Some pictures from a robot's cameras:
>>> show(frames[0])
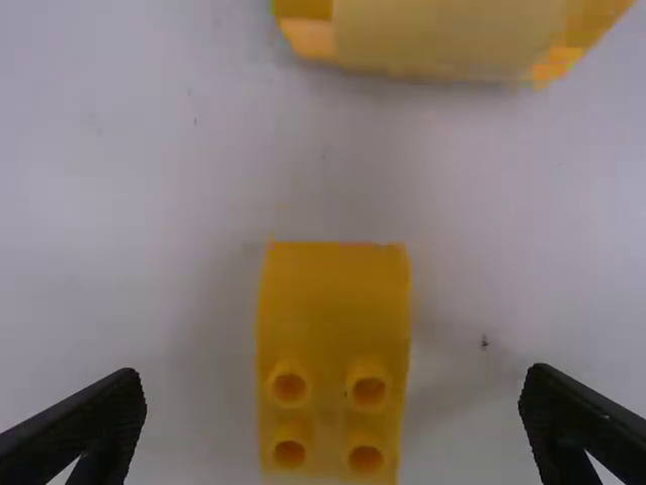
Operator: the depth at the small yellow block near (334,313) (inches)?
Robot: ~3.1 inches
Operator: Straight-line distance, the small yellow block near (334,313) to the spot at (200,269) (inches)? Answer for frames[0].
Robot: ~1.6 inches
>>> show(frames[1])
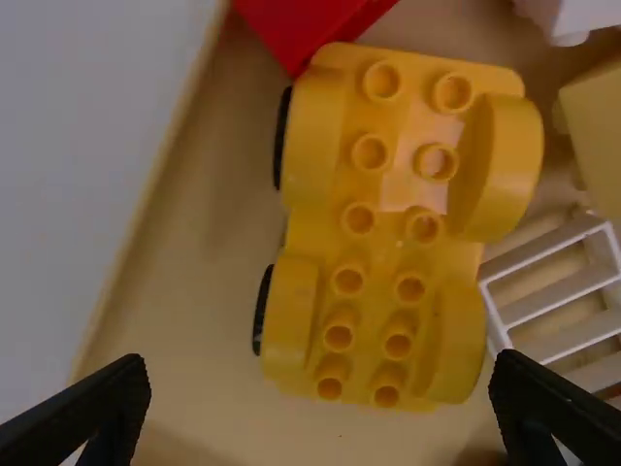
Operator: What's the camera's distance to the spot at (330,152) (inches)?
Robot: ~3.2 inches
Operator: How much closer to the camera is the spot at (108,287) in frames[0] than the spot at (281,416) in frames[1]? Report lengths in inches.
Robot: 1.5 inches
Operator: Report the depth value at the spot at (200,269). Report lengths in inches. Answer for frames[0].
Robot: ~4.0 inches
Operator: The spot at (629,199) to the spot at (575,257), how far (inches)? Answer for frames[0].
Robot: ~0.7 inches
